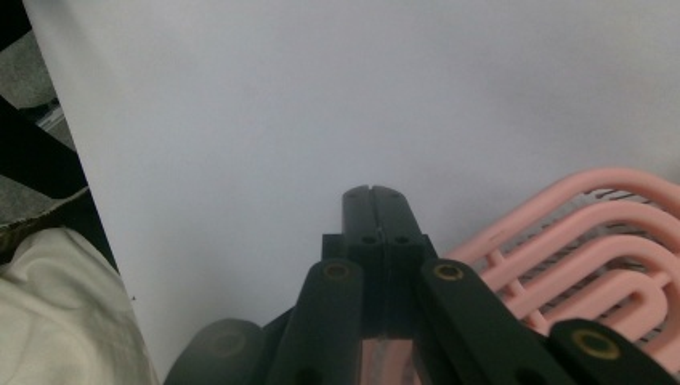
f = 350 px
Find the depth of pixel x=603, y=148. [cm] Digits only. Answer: 13.2
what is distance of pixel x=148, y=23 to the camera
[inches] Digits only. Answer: 8.2
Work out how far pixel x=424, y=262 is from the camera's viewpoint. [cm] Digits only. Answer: 7.3
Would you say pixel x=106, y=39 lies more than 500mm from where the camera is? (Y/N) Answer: N.
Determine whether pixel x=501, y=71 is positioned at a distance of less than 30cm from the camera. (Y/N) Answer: Y.
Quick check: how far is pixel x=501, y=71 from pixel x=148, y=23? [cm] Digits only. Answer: 20.0
